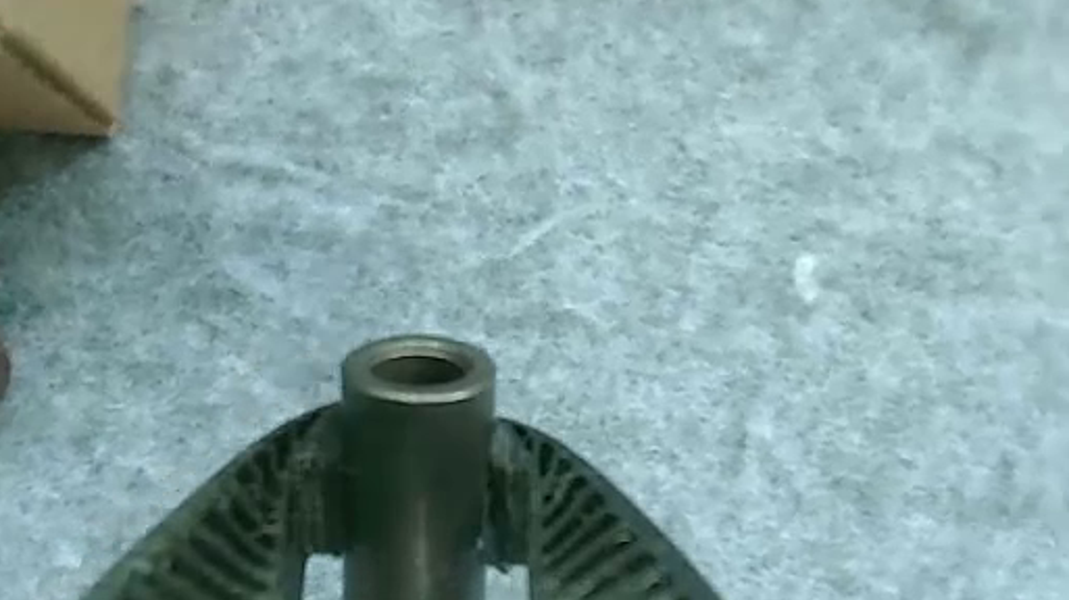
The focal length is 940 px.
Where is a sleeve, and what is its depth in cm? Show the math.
Position in the image: (417, 509)
Opposite edges: (349, 494), (486, 494)
Apparent span = 486 - 349 = 137 px
Physical span ≈ 1.6 cm
Depth = focal length × physical span / apparent span = 940 × 1.6 / 137 = 11.0 cm
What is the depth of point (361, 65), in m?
0.187
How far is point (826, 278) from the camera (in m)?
0.182
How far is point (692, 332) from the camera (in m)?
0.180
